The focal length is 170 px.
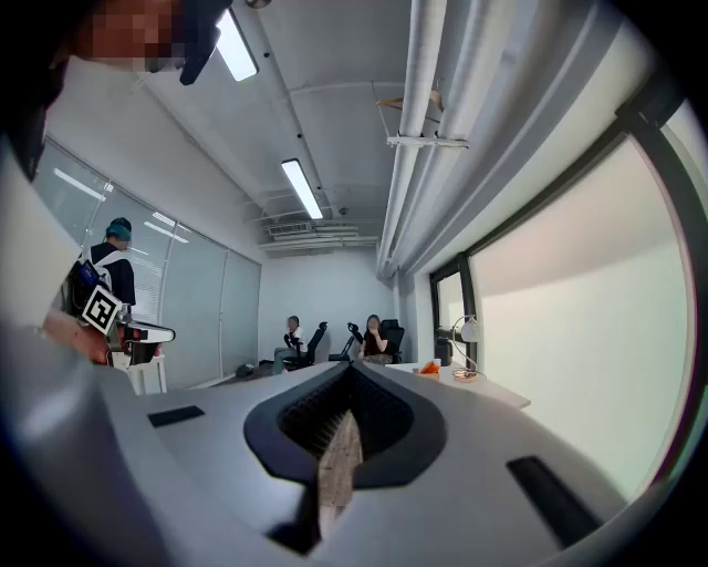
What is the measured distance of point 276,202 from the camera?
3123mm

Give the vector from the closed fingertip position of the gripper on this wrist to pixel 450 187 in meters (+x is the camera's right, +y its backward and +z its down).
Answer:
(0.709, -0.896, -0.731)

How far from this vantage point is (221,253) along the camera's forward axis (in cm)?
264.7

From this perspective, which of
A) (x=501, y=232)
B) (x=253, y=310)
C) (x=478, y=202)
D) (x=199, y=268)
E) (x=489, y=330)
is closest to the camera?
(x=478, y=202)

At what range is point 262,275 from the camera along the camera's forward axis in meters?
3.84

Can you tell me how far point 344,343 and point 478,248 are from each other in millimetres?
3016

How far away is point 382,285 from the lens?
11.936 ft

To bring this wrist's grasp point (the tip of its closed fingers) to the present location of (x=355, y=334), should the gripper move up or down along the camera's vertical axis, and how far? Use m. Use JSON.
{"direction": "down", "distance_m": 0.907}

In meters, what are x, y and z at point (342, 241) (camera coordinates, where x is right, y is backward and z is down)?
(-0.221, -3.545, -0.876)

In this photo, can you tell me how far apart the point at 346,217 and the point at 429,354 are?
3.05m

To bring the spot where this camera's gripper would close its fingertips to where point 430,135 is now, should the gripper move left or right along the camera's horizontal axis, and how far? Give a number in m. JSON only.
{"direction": "right", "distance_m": 0.397}

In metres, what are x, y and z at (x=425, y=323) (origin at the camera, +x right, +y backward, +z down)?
(1.106, -2.386, 0.630)

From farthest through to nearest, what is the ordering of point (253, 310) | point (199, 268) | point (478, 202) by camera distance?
point (253, 310), point (199, 268), point (478, 202)

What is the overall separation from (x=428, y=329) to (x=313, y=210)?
2.57m

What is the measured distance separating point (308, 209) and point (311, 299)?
1976 mm

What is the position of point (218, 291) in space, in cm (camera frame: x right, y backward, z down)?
(-243.8, -256.6, 16.9)

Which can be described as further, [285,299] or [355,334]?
[285,299]

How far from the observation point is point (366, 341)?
2501mm

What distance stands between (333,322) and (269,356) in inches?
69.72

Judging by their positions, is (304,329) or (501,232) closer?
(501,232)

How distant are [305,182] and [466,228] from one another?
1.86 meters

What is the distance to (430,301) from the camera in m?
2.43

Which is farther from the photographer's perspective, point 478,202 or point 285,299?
point 285,299

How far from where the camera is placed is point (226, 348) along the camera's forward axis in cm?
260.9

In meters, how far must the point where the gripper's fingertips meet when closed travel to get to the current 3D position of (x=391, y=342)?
2.84

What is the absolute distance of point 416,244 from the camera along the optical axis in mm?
1980

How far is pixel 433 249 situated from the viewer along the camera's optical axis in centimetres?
172.1
